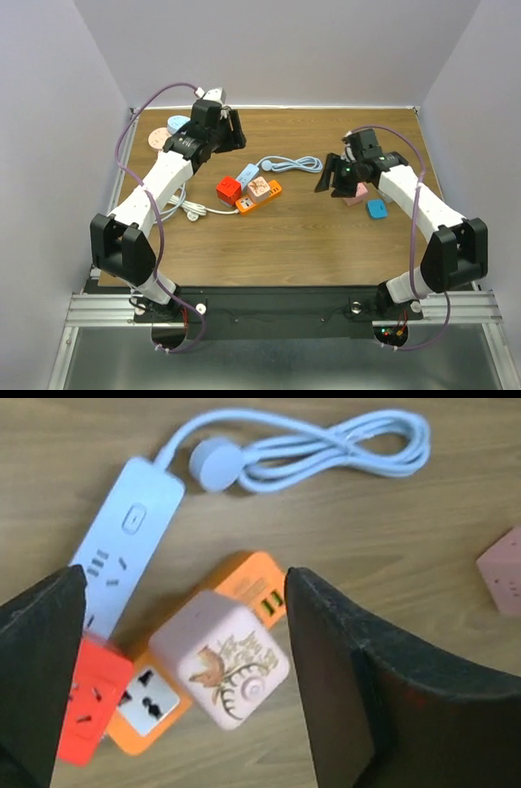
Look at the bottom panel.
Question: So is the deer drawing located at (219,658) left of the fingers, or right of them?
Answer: right

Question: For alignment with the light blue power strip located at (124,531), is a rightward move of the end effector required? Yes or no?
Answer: No.

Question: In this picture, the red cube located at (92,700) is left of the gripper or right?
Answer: left

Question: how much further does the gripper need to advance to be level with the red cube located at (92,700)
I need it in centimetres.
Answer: 1.6

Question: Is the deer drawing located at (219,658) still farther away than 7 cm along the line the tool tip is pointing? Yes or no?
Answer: No.

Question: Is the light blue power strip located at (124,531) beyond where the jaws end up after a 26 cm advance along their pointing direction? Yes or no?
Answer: No.

